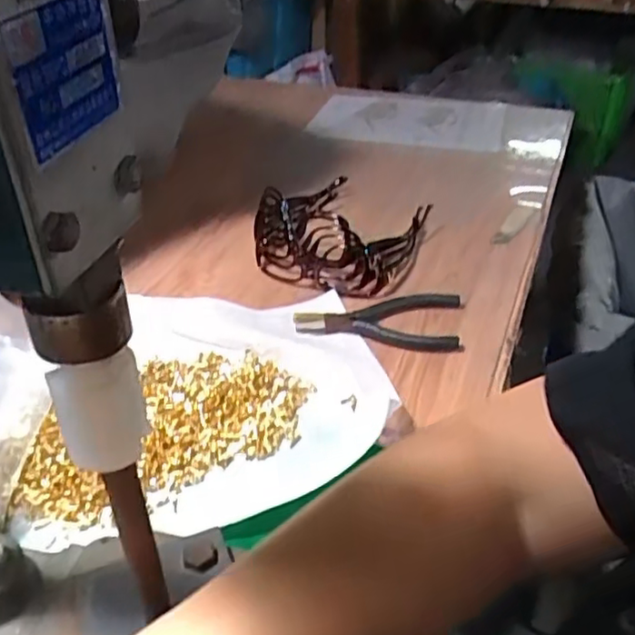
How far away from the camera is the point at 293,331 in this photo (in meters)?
0.572

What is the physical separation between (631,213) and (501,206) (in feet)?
1.633

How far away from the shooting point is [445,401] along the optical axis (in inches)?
20.32

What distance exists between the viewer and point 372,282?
2.067 feet

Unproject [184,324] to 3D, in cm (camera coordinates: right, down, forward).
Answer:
(-11.2, 0.6, 55.4)

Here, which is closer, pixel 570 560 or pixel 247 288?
pixel 570 560

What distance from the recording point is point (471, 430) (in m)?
0.305

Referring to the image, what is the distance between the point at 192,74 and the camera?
2.293ft

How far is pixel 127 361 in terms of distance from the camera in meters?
0.226

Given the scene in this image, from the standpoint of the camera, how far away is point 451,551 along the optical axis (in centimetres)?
27.1

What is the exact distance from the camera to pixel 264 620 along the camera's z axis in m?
0.236

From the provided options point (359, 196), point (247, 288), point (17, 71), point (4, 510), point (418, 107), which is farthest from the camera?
point (418, 107)

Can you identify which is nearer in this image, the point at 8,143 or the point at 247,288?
the point at 8,143

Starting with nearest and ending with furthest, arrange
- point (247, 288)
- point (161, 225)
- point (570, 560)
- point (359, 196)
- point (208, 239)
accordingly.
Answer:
point (570, 560)
point (247, 288)
point (208, 239)
point (359, 196)
point (161, 225)

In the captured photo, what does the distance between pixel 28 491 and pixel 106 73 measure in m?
0.329

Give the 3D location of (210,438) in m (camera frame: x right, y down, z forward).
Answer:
(-0.075, 0.084, 0.455)

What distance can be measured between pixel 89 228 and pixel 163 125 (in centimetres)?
62.5

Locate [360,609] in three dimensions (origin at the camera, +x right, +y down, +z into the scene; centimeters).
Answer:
(1.6, 11.2, 24.9)

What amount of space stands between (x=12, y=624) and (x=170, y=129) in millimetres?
582

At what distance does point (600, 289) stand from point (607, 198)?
349 mm

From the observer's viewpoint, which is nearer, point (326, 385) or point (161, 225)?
point (326, 385)

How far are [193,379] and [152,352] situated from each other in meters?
0.059

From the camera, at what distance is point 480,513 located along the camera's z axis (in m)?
0.278
